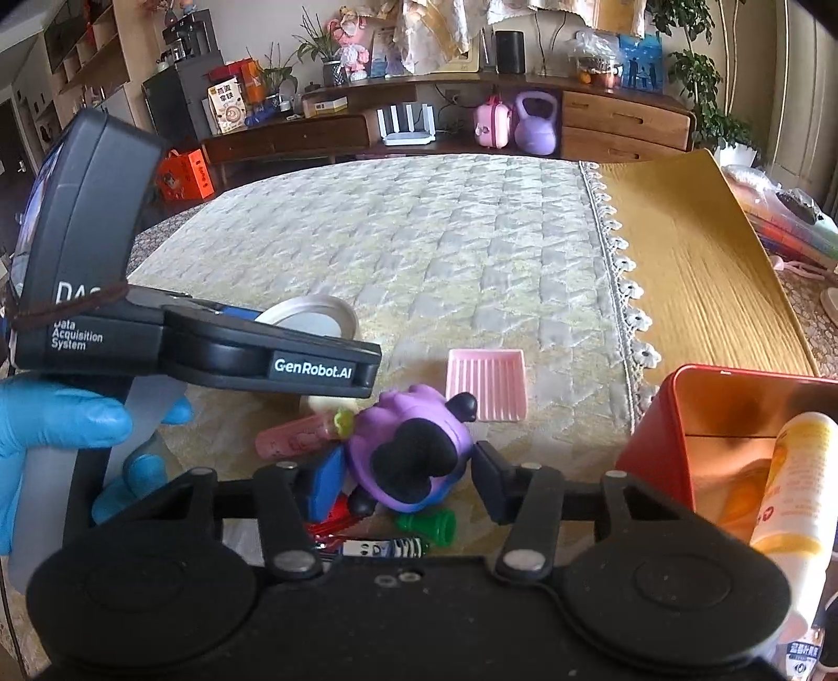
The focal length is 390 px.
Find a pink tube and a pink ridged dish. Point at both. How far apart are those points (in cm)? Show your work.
Pink tube: pixel (293, 437), depth ≈ 17.0 cm
Pink ridged dish: pixel (487, 385), depth ≈ 20.4 cm
Gap across the image ≈ 9.7 cm
Depth gap = 20.4 − 17.0 = 3.4 cm
Straight-line distance = √(gap across the image² + depth gap²) = √(9.7² + 3.4²) = 10.3 cm
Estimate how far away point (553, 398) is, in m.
0.199
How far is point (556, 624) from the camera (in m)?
0.042
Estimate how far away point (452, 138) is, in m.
1.532
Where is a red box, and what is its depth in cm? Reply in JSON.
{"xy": [655, 446], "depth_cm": 12.2}
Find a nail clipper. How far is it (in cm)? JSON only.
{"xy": [382, 548], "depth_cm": 15.0}
